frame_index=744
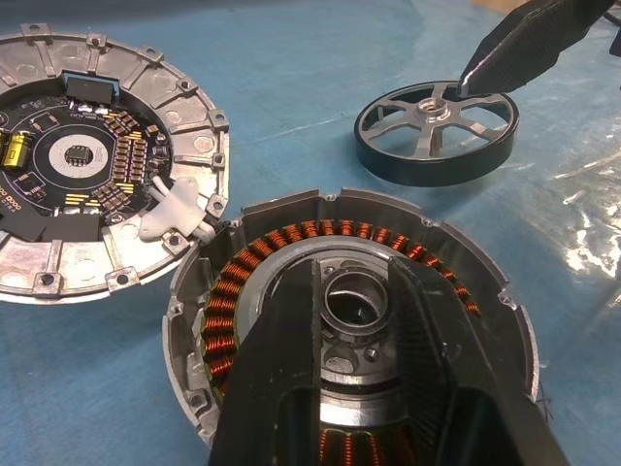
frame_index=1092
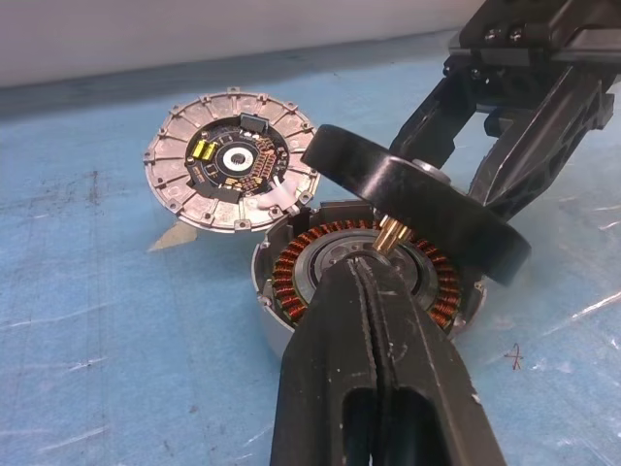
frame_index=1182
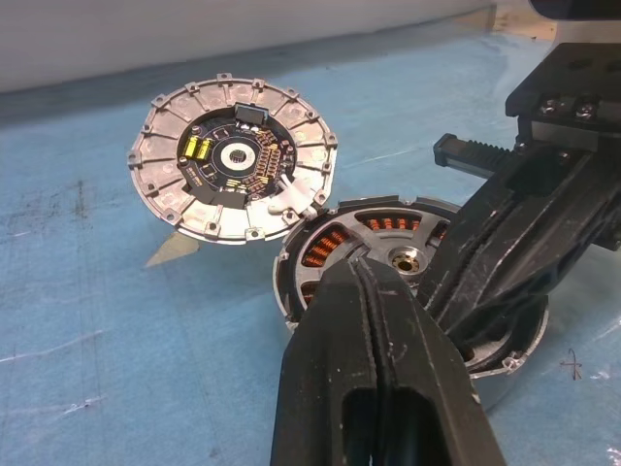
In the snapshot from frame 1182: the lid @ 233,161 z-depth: 17.7 centimetres.
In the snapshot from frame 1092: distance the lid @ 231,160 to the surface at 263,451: 13.9 centimetres.
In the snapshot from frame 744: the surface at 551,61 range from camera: 13.4 centimetres.
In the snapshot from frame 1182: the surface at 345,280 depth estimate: 8.4 centimetres.
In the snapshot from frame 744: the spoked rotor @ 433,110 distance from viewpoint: 19.0 centimetres.
